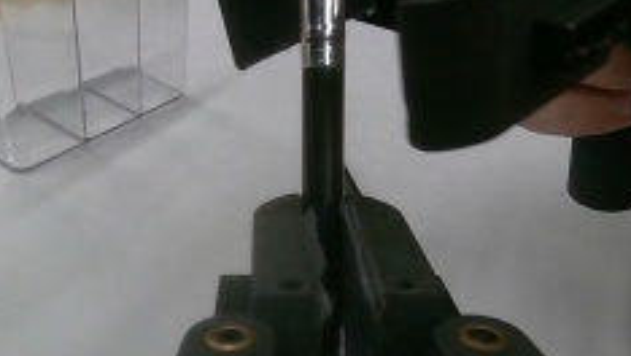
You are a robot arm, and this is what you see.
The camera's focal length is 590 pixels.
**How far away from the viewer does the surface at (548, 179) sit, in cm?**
Around 36.0 cm.

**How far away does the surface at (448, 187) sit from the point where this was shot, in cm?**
Around 33.6 cm.

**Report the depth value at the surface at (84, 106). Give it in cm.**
Around 30.2 cm.

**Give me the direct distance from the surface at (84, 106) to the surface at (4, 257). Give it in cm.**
Around 9.7 cm.

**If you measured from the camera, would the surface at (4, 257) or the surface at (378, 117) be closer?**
The surface at (4, 257).

